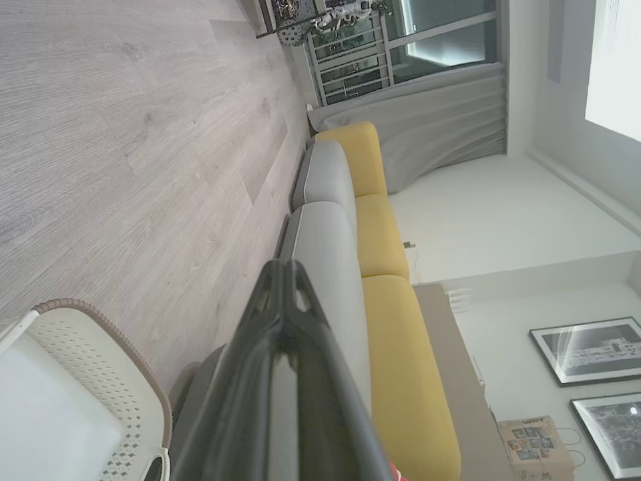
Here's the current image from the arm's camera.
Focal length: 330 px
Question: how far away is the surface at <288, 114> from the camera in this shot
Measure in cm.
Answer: 251

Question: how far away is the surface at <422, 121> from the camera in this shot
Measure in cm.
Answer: 347

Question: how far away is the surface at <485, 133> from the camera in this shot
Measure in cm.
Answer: 357

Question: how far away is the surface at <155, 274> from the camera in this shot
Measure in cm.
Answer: 73

